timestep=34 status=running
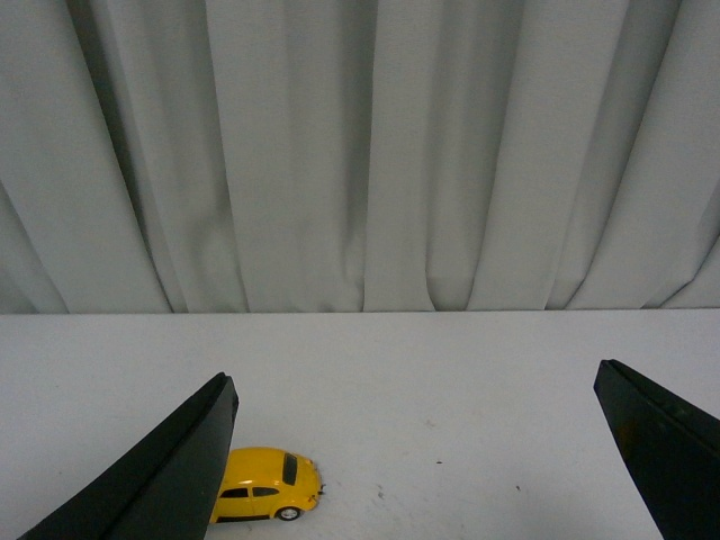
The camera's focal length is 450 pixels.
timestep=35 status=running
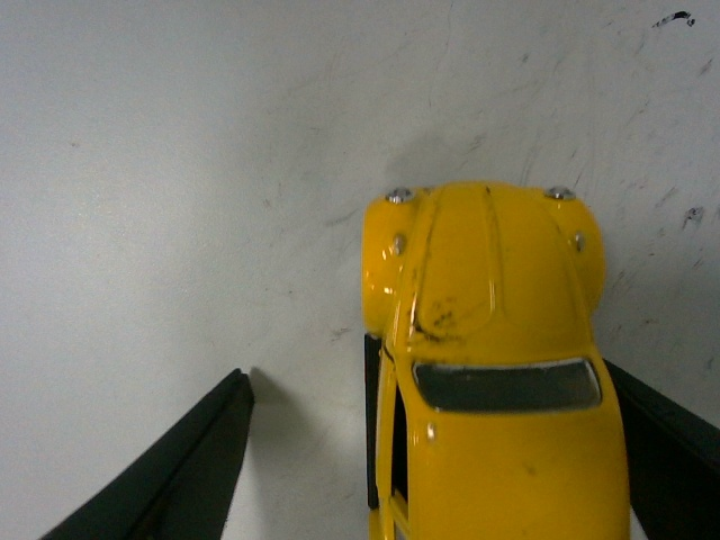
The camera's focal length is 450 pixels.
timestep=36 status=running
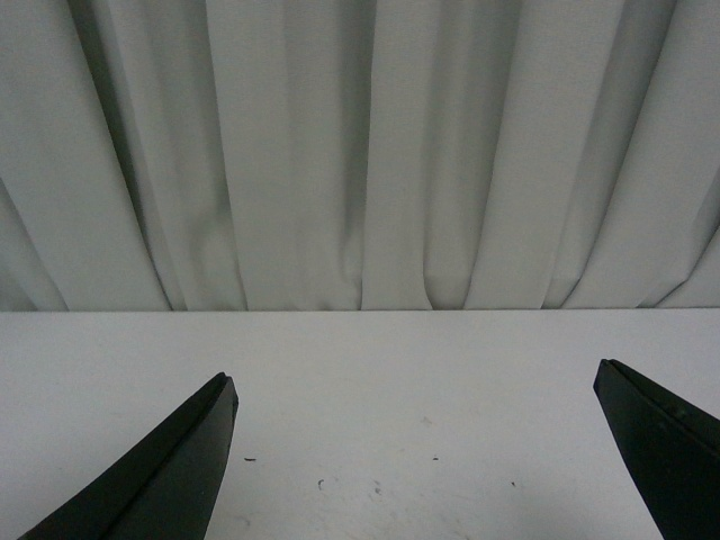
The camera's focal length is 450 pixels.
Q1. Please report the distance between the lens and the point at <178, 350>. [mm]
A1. 512 millimetres

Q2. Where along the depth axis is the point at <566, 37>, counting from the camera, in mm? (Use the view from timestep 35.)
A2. 100 millimetres

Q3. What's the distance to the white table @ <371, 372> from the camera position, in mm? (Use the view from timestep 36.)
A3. 478 millimetres

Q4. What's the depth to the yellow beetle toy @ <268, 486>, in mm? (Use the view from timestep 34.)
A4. 324 millimetres

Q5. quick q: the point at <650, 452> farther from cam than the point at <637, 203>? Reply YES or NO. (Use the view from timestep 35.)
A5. NO

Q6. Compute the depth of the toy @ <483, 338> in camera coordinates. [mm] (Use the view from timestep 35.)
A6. 73 millimetres

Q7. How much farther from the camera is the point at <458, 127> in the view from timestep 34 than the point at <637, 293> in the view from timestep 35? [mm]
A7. 330 millimetres

